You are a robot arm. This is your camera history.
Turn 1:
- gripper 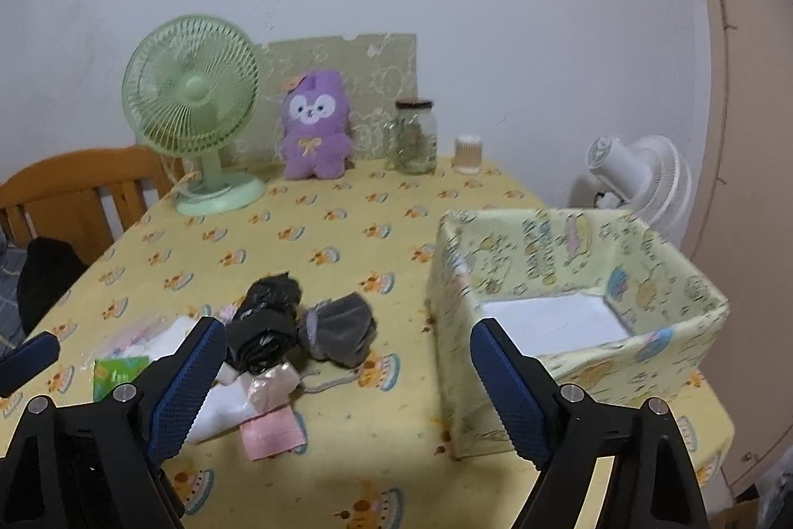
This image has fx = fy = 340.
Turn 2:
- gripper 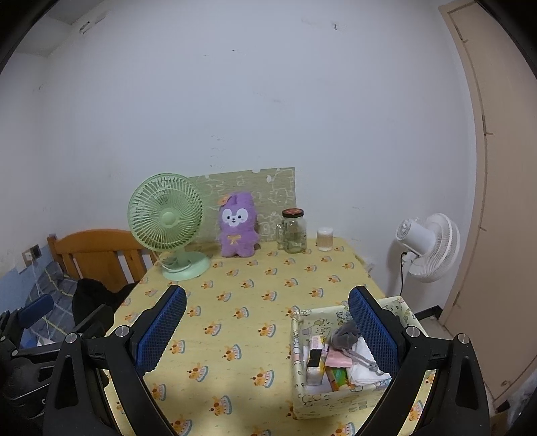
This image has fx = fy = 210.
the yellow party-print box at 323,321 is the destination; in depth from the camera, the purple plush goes closer
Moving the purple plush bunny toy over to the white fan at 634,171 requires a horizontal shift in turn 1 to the right.
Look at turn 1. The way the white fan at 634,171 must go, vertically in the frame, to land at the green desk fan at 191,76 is up.
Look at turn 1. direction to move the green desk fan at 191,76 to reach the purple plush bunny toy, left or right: right
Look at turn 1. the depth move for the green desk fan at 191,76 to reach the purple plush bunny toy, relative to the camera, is farther
